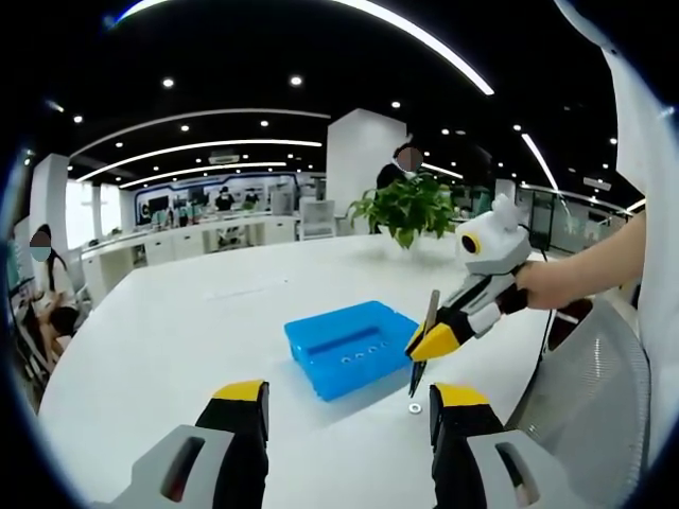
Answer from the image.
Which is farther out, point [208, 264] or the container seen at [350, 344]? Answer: point [208, 264]
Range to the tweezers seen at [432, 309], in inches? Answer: 9 in
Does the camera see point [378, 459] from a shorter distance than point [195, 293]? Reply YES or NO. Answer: YES
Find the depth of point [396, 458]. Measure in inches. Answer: 6 in
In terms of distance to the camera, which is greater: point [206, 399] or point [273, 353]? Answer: point [273, 353]
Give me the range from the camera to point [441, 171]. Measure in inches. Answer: 172 in
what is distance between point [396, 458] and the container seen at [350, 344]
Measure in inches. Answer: 8 in
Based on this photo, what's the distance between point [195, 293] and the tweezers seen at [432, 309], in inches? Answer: 23 in
